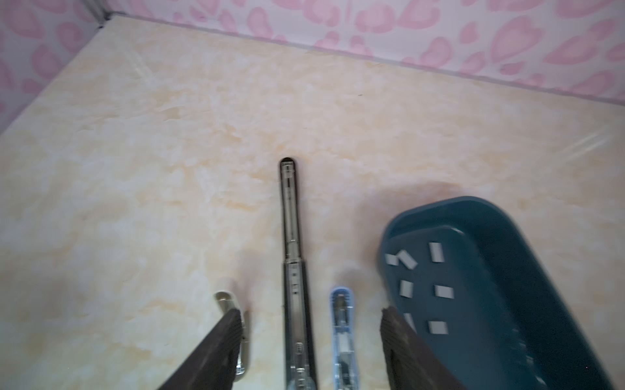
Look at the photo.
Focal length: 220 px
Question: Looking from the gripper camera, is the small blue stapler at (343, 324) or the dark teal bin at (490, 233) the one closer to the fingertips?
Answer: The small blue stapler.

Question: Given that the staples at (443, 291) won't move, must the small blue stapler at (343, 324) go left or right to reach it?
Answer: Right.

